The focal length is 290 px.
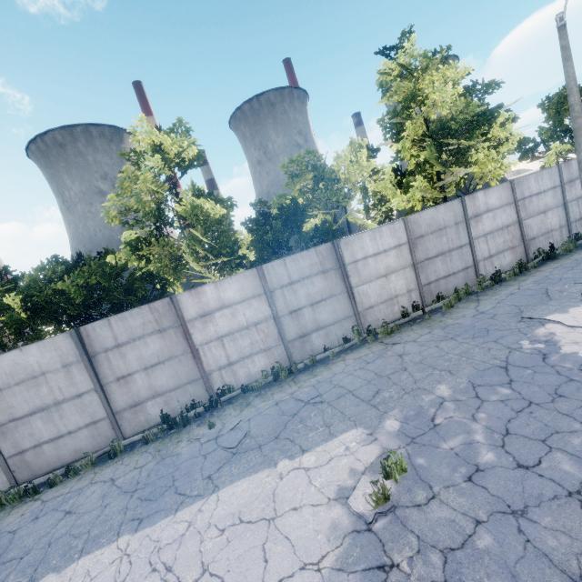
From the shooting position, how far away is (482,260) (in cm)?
1237

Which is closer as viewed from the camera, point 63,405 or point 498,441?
point 498,441

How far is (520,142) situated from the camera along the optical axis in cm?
2097

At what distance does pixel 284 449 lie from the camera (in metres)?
6.20

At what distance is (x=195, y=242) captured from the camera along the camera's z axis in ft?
33.0

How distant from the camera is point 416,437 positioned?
5332mm

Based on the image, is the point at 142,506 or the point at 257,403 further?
the point at 257,403

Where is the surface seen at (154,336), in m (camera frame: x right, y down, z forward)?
(-4.33, 1.45, 9.21)

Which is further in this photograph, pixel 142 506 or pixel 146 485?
pixel 146 485

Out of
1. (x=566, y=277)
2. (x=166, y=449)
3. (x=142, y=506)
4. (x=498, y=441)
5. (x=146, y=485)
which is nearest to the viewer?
(x=498, y=441)

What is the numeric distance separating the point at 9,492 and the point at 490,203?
19140mm

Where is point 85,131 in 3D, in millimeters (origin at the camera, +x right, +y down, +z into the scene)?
(-45521, -35271, 64312)

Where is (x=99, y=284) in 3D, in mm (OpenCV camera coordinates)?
(-7375, -263, 11211)

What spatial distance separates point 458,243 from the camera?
1189cm

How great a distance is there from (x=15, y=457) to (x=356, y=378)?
32.7 feet

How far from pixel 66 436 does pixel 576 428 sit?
39.3ft

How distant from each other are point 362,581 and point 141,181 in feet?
39.5

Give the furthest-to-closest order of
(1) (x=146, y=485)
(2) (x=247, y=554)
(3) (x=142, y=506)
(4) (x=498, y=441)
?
(1) (x=146, y=485) → (3) (x=142, y=506) → (4) (x=498, y=441) → (2) (x=247, y=554)

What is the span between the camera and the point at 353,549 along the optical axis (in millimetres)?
3830

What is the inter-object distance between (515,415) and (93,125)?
8626cm

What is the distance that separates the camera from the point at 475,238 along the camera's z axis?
1220 centimetres

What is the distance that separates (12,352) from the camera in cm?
813

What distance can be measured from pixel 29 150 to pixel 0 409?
3328 inches
